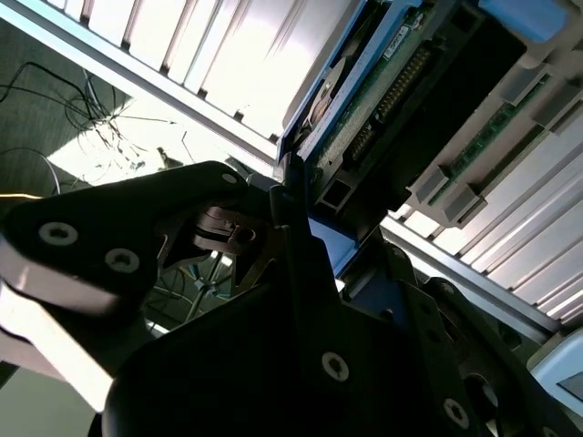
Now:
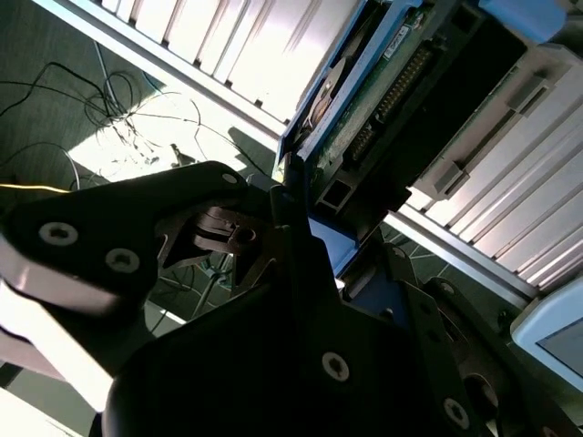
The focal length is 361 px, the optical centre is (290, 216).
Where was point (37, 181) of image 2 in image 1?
[17, 189]
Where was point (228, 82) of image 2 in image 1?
[201, 91]
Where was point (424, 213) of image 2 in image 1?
[431, 241]
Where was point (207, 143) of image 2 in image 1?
[195, 147]
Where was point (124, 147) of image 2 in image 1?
[108, 152]
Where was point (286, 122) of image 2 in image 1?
[271, 138]
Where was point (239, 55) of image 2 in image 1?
[213, 61]
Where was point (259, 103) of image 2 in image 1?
[239, 116]
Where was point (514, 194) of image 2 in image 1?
[536, 220]
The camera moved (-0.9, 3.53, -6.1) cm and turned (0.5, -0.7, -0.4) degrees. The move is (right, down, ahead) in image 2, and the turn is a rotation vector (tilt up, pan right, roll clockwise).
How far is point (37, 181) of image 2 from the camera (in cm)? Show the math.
Same point in image 1: (17, 189)
Lens distortion: small
Corrected for the turn = (17, 189) rotated by (-0.5, 0.7, 0.4) degrees = (24, 191)
Disparity in x = 24 − 37 = -13 px
Pixels from centre = 24 − 290 = -266 px
Depth = (focal length × move right − pixels from centre × move ahead) / disparity = (361 × (-0.9) − (-266) × (-6.1)) / (-13) = (-324.9 − 1622.6) / (-13) = -1947.5 / (-13) = 149.8 cm
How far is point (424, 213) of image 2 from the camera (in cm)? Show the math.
Same point in image 1: (431, 241)
Lens distortion: small
Corrected for the turn = (431, 241) rotated by (-0.5, 0.7, 0.4) degrees = (436, 245)
Disparity in y = 245 − 213 = 32 px
Pixels from centre = 245 − 216 = 29 px
Depth = (focal length × move down − pixels from centre × move ahead) / disparity = (361 × 3.53 − 29 × (-6.1)) / 32 = (1274.33 − (-176.9)) / 32 = 1451.23 / 32 = 45.4 cm
